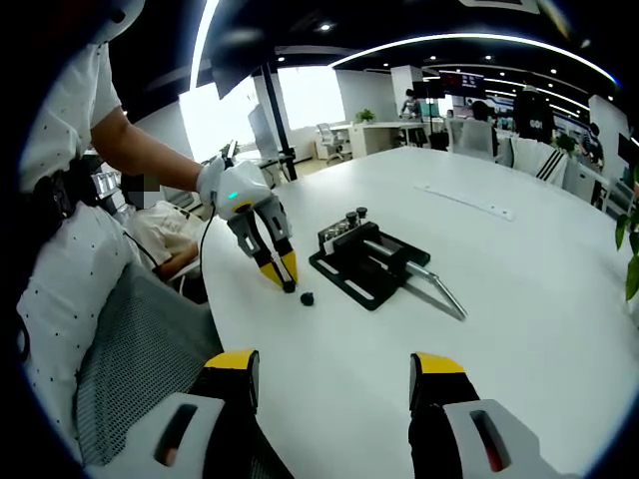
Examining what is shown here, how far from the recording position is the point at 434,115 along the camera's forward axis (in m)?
2.998

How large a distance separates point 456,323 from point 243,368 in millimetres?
235

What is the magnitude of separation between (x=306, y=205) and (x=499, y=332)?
1.753 feet

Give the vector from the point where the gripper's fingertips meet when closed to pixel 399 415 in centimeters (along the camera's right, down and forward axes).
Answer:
(6.1, 8.9, 2.1)

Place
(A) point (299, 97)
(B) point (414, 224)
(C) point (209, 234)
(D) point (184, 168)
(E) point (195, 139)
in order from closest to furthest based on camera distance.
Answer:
(D) point (184, 168) < (B) point (414, 224) < (C) point (209, 234) < (E) point (195, 139) < (A) point (299, 97)

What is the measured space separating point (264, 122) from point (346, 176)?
0.427 m

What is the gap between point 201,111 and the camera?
3032 millimetres

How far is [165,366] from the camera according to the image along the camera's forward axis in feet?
0.512

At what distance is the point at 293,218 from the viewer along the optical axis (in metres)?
0.523

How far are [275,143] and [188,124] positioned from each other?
4.154 meters

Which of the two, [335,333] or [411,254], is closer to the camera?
[335,333]

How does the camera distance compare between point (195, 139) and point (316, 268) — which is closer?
point (316, 268)

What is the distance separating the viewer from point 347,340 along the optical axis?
0.749 feet

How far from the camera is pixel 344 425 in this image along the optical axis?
14.9 cm

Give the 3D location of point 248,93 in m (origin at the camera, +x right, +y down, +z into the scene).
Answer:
(-1.746, -3.449, 3.335)

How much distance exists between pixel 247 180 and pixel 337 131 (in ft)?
16.313

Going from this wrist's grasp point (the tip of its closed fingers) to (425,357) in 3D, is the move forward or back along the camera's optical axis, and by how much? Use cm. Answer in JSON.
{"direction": "back", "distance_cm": 3.4}

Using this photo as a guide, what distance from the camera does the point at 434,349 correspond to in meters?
0.194

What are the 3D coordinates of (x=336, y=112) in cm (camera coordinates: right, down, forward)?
(19.5, -363.9, 457.2)

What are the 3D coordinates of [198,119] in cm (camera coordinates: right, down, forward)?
(-270.9, -277.9, 308.9)

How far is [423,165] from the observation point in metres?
0.753

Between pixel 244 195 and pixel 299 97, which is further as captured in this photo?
pixel 299 97

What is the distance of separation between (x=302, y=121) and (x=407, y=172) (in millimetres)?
4735

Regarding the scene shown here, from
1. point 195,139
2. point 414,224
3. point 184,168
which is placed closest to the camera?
point 184,168

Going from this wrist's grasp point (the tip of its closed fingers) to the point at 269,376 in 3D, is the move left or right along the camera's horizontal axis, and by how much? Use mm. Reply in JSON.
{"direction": "left", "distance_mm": 72}

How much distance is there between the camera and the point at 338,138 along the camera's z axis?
420.1 centimetres

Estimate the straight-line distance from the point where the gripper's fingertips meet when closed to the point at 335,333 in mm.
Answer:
119
